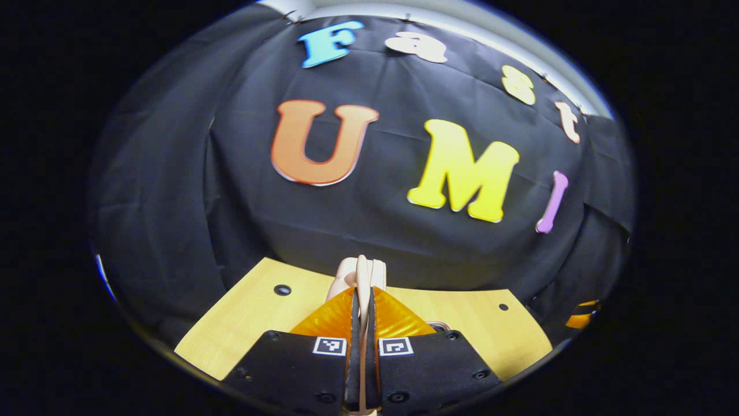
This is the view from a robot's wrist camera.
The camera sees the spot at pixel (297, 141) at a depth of 44.2 centimetres.
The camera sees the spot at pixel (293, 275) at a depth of 50.0 centimetres.
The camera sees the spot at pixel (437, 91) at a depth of 37.8 centimetres.
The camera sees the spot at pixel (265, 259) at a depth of 52.3 centimetres.
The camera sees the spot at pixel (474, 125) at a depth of 40.8 centimetres.
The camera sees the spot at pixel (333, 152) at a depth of 45.3 centimetres.
